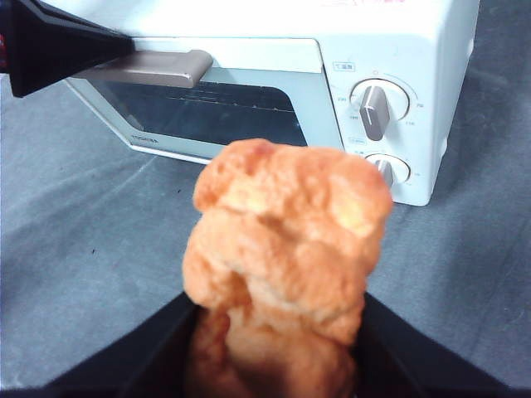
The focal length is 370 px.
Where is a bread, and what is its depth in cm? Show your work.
Position in the image: (282, 249)
Endpoints: (183, 260), (365, 290)
Size in the image = sqrt((365 - 183)**2 + (290 - 260)**2) = 184 px
True size ~ 4.3 cm
Distance = focal length * true size / size in the image = 370 * 4.3 / 184 = 8.6 cm
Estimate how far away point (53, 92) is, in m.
0.67
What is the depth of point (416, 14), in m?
0.19
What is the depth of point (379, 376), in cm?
8.5
